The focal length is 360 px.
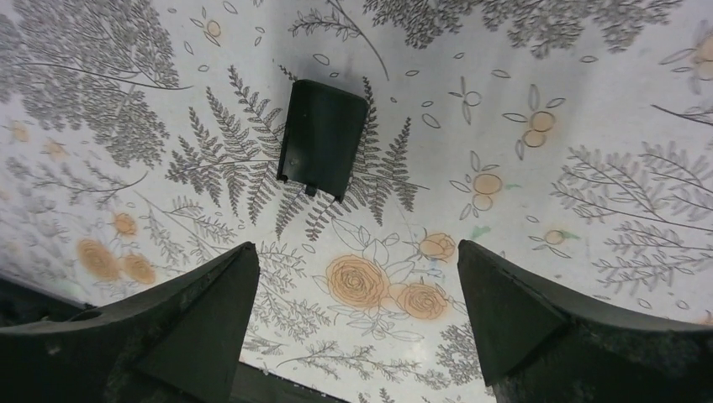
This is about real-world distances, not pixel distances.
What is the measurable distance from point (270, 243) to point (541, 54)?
0.177 m

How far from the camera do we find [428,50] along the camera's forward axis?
159mm

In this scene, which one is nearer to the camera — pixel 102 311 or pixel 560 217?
pixel 102 311

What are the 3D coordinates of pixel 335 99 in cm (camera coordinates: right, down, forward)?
(-1.2, -5.1, 17.5)

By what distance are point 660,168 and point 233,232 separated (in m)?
0.227

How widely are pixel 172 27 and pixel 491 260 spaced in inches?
7.49

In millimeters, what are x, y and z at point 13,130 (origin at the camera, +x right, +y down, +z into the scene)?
(-241, -52, 251)

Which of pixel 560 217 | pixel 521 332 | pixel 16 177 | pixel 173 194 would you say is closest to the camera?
pixel 521 332

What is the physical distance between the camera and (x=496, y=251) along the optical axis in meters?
0.190

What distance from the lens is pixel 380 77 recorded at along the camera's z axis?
0.169 meters

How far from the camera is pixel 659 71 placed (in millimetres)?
140

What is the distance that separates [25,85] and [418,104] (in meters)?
0.250

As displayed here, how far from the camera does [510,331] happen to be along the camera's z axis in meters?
0.099

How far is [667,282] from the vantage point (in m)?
0.173

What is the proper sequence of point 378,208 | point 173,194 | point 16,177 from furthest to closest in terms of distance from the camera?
point 16,177, point 173,194, point 378,208

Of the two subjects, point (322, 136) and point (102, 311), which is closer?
point (102, 311)

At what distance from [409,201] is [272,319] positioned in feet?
0.456

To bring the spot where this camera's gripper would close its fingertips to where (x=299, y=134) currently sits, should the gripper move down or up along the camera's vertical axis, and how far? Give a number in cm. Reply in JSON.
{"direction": "up", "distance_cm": 5.4}

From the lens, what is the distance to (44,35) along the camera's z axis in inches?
8.27

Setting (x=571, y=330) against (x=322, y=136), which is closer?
(x=571, y=330)

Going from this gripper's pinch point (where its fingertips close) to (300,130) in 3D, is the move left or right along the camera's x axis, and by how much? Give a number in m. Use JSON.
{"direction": "left", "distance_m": 0.029}

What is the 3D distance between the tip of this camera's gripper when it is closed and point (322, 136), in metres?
0.066

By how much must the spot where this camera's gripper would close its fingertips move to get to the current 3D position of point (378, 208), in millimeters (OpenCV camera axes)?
(11, -17, 49)

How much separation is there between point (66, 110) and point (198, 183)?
0.099m

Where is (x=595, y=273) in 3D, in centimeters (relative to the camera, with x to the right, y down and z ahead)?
(11.8, 3.4, 18.0)

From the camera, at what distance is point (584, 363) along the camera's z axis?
6.6 cm

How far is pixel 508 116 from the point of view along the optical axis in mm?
161
